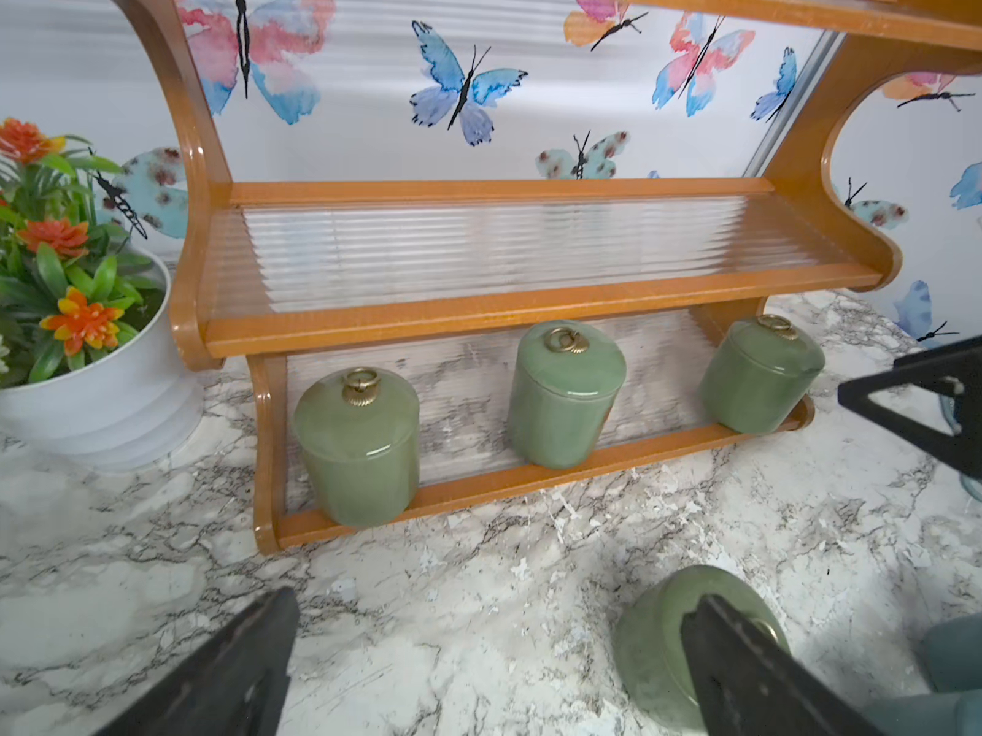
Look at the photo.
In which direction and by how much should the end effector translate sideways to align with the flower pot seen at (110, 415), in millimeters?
Left by 233 mm
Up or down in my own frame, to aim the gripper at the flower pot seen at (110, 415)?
Down
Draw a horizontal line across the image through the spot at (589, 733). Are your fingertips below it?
No
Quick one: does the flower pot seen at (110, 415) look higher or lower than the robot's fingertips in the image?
Higher
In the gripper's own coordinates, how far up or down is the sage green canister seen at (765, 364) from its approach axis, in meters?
Down by 0.053 m
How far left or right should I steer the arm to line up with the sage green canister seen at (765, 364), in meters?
Right by 0.223 m
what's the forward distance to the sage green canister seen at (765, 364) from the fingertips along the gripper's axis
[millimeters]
236 mm
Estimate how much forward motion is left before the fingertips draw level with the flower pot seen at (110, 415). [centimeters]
15.5 cm
